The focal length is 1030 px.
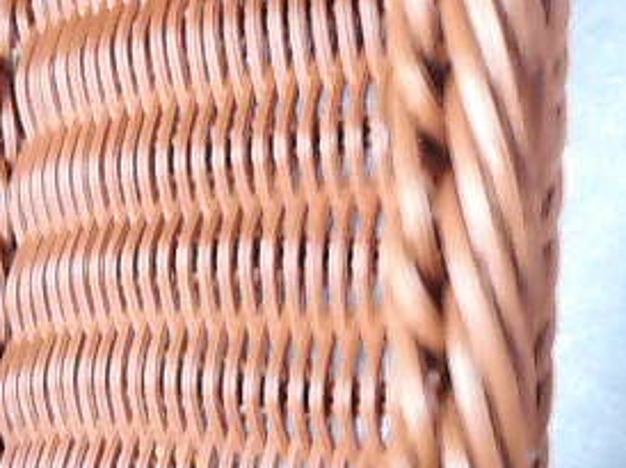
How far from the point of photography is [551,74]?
4.11 inches

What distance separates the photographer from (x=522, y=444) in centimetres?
9.3

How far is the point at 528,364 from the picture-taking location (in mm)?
95

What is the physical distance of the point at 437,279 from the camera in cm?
9.8

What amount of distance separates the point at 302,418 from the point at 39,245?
9.3cm

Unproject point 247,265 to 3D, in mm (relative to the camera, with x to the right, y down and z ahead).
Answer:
(-13, 6, 206)

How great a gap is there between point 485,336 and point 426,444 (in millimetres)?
12

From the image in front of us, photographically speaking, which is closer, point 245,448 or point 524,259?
point 524,259

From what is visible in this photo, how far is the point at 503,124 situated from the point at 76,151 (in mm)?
169

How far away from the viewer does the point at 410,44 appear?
10.1cm

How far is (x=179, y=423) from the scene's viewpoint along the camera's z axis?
21.0cm

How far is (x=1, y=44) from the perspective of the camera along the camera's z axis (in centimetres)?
26.6

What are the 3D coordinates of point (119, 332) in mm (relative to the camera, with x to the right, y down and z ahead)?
(-41, 21, 229)

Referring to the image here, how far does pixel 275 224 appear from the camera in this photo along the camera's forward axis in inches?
8.07

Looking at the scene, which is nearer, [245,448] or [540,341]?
[540,341]

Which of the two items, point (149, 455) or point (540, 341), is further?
point (149, 455)

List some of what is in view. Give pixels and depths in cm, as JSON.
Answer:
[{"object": "basket", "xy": [183, 261], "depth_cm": 21.8}]
